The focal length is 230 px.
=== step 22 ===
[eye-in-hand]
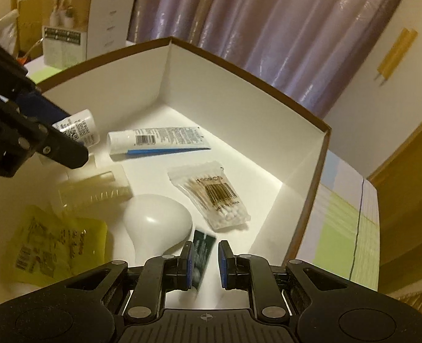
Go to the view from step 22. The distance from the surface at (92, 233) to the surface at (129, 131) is 13 cm.
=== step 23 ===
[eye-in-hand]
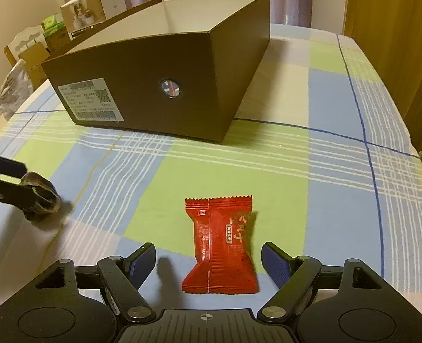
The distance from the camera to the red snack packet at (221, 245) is 13 cm.
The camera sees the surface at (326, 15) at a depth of 67 cm.
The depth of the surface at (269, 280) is 14 cm.
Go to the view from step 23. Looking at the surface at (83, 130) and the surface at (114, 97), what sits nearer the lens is the surface at (114, 97).
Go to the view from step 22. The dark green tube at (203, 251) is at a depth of 22 cm.
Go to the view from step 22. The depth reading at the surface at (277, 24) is 101 cm.
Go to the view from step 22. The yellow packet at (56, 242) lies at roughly 17 cm from the camera.
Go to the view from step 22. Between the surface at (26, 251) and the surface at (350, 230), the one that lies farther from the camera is the surface at (350, 230).
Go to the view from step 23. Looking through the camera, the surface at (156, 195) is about 21 cm away.
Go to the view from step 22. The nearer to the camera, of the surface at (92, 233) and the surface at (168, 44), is the surface at (92, 233).
